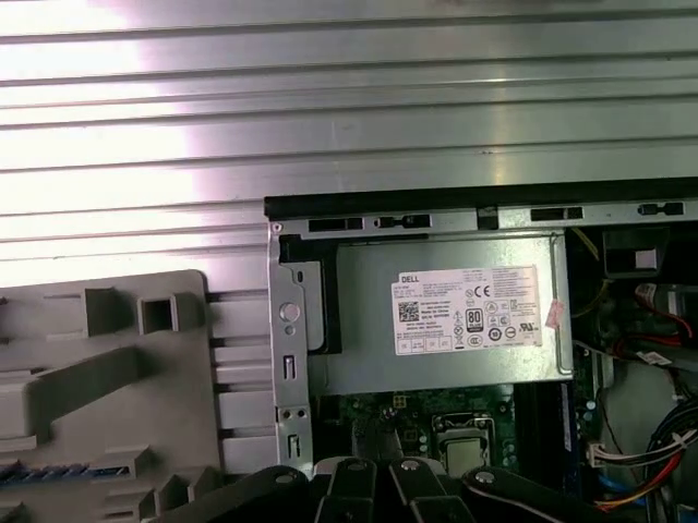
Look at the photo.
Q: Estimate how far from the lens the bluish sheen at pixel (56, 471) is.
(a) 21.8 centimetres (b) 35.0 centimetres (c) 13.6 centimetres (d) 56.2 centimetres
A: b
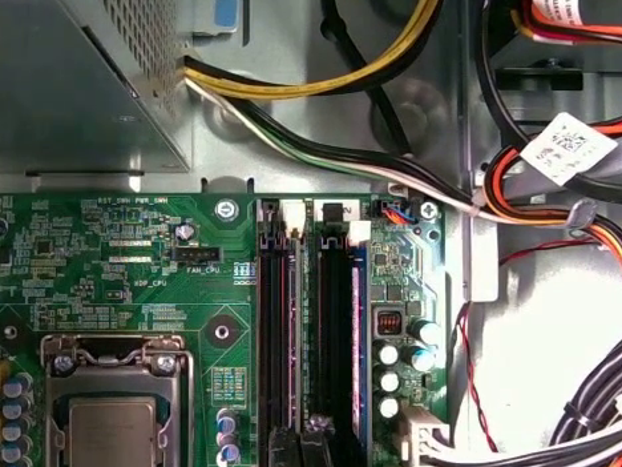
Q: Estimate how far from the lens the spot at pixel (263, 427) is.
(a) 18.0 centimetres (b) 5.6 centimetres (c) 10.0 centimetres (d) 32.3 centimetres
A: a
